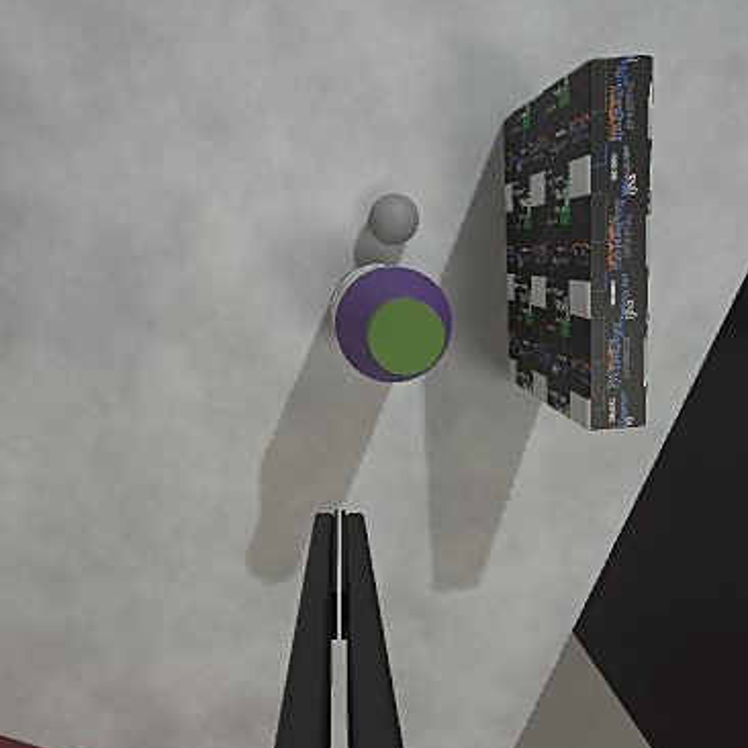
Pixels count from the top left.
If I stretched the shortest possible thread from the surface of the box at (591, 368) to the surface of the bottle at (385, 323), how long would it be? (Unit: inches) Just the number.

2

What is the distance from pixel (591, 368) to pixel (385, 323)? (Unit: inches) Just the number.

4

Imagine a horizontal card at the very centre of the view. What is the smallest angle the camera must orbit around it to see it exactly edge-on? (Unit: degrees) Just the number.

78

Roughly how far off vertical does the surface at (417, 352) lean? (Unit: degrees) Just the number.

90

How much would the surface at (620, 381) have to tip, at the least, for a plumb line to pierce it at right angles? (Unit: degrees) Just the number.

0

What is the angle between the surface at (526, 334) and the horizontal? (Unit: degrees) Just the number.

90

